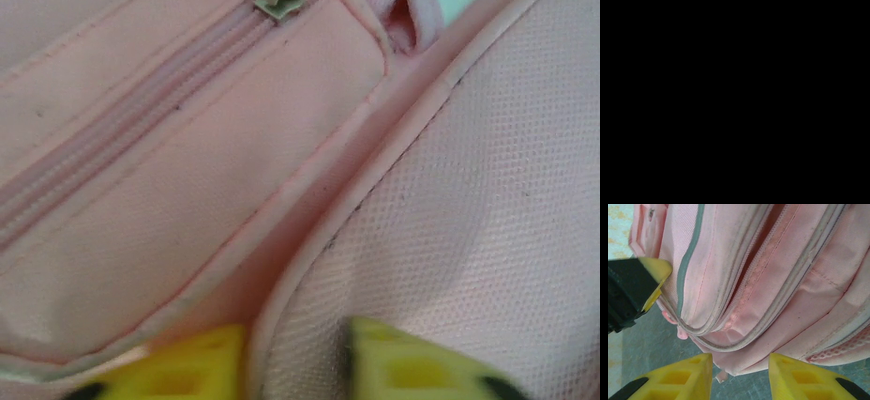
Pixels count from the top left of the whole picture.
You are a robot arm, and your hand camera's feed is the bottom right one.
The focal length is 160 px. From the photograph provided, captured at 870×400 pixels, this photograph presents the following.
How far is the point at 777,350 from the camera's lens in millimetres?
130

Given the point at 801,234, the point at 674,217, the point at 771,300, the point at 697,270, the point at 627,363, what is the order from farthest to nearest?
1. the point at 627,363
2. the point at 674,217
3. the point at 697,270
4. the point at 771,300
5. the point at 801,234

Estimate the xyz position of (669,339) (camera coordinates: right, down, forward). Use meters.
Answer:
(-0.165, 0.090, 0.383)

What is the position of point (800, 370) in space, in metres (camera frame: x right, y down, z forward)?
(0.027, 0.030, 0.071)

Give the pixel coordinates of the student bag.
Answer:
(780,265)

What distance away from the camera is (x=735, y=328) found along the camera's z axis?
0.152 metres

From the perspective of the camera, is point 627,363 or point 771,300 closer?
point 771,300

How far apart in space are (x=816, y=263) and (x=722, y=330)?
10.2 centimetres

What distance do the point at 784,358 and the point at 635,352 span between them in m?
0.598

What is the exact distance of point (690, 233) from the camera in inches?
6.04

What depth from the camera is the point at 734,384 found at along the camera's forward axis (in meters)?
0.237

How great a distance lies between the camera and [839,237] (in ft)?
0.328

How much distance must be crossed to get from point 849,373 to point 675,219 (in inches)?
8.88

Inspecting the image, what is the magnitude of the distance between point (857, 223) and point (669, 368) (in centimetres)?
12.9

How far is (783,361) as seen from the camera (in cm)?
8.0

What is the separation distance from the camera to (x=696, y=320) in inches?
6.47

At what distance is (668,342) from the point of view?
38.7 centimetres

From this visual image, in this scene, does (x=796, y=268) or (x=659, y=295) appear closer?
(x=796, y=268)
